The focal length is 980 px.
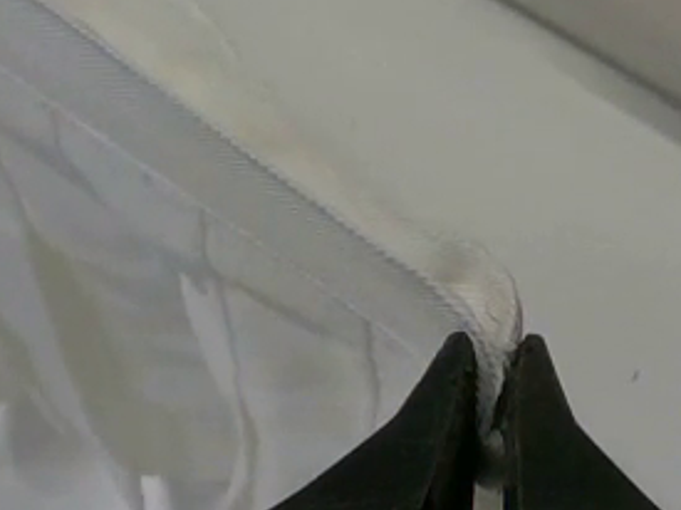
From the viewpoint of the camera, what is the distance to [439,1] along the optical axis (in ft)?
2.030

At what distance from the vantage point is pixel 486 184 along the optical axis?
0.576 m

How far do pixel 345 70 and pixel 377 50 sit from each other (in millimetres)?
24

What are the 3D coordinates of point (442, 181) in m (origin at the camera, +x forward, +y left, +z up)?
(0.578, -0.061, 0.043)

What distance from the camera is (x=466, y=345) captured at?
0.451ft

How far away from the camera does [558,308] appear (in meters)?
0.549

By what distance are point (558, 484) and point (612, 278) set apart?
0.487 metres

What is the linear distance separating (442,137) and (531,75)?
0.071m

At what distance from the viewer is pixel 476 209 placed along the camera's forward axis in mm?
572

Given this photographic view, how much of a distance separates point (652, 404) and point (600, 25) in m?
0.233

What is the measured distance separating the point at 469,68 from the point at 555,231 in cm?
11.9

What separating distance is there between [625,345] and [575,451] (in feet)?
1.534

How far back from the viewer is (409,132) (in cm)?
59.0

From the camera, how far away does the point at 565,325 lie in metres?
0.546

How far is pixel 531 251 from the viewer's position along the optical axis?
56.2 centimetres

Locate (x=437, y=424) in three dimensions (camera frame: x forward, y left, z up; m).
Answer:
(0.106, -0.011, -0.018)

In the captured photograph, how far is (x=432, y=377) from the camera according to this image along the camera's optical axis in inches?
4.91

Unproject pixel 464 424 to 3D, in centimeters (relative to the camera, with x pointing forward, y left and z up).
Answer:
(10.7, -1.4, -1.9)
